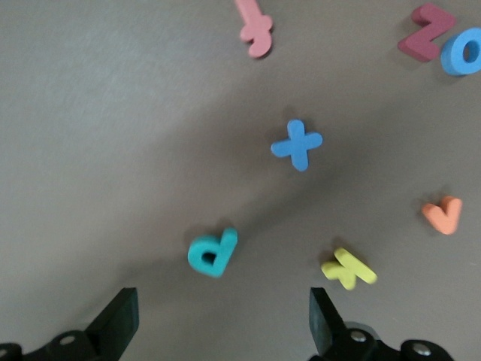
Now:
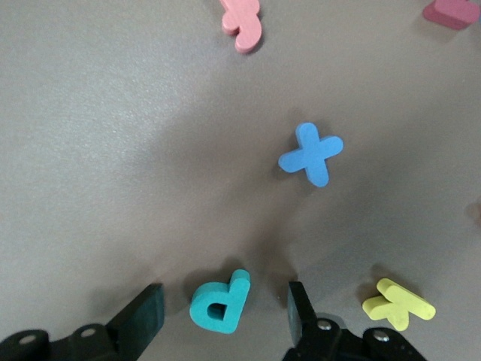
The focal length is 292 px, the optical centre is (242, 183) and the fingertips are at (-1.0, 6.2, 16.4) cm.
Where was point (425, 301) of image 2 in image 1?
[370, 269]
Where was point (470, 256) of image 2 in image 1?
[409, 238]
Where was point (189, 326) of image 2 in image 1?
[186, 268]
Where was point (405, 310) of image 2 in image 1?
[354, 274]
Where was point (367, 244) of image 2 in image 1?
[332, 220]
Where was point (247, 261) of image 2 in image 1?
[237, 221]
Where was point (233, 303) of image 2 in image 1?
[222, 253]
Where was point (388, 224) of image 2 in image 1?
[350, 206]
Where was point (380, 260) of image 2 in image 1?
[340, 234]
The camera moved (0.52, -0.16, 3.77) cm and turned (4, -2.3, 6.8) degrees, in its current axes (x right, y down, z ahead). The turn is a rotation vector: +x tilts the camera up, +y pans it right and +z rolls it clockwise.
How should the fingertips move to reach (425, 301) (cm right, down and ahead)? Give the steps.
Match in image 1: (370, 269)
Lens distortion: small
Corrected for the turn = (370, 269) rotated by (-4, 2.3, -6.8) degrees = (398, 276)
Parallax in x = 398 - 425 = -27 px
Pixels from centre = 398 - 242 = 156 px
Depth = (focal length * move right - pixels from centre * move ahead) / parallax = (292 * 0.52 - 156 * 3.77) / (-27) = (151.84 - 588.12) / (-27) = -436.28 / (-27) = 16.2 cm
Right of the camera = (x - centre x) * depth / focal length = (425 - 242) * 16.2 / 292 = 10.2 cm
Down from the camera = (y - centre y) * depth / focal length = (301 - 183) * 16.2 / 292 = 6.5 cm
Offset = (right, down, depth) - fingertips = (10.2, 6.5, 16.2) - (-1.0, 6.2, 16.4) = (11.2, 0.3, -0.2) cm
Between the fingers? no
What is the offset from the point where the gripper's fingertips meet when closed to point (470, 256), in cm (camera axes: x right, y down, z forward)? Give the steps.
Match in image 1: (409, 238)
Lens distortion: small
Corrected for the turn = (409, 238) rotated by (-4, 2.3, -6.8) degrees = (434, 239)
Parallax in x = 434 - 470 = -36 px
Pixels from centre = 434 - 242 = 192 px
Depth = (focal length * move right - pixels from centre * move ahead) / parallax = (292 * 0.52 - 192 * 3.77) / (-36) = (151.84 - 723.84) / (-36) = -572 / (-36) = 15.9 cm
Right of the camera = (x - centre x) * depth / focal length = (470 - 242) * 15.9 / 292 = 12.4 cm
Down from the camera = (y - centre y) * depth / focal length = (256 - 183) * 15.9 / 292 = 4.0 cm
Offset = (right, down, depth) - fingertips = (12.4, 4.0, 15.9) - (-1.0, 6.2, 16.4) = (13.4, -2.2, -0.5) cm
Between the fingers? no
